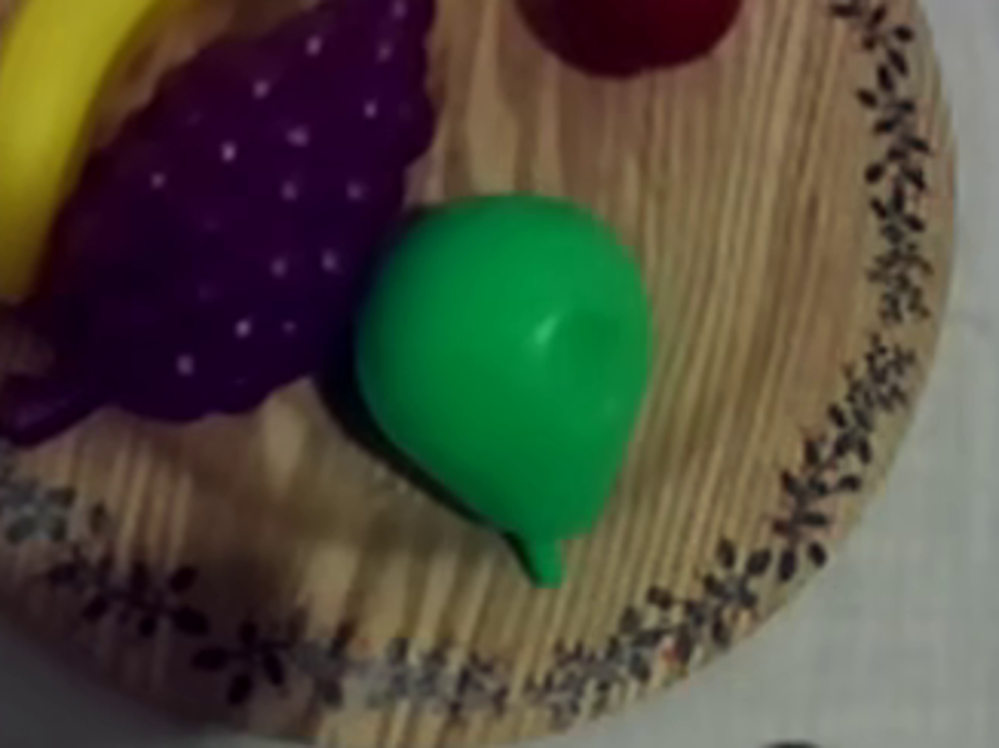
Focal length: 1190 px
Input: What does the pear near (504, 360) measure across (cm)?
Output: I'd estimate 6.8cm.
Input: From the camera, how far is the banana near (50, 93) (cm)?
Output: 22.9cm.
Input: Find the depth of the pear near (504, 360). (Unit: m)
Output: Its depth is about 0.252m.
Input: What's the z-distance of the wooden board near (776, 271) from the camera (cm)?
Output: About 33.9cm from the camera.
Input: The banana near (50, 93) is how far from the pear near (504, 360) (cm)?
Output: Close to 11.7cm.
